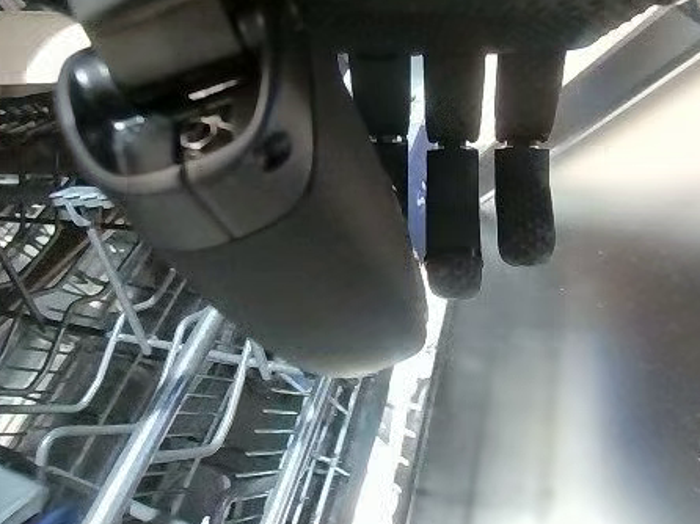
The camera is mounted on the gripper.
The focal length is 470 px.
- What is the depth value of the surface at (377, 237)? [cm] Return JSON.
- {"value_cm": 7.0}
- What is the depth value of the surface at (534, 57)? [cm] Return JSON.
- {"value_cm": 10.3}
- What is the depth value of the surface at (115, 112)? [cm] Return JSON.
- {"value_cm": 5.2}
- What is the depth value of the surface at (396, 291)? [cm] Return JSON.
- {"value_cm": 8.2}
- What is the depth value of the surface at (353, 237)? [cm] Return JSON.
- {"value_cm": 6.6}
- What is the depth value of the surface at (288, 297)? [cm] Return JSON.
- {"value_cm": 7.1}
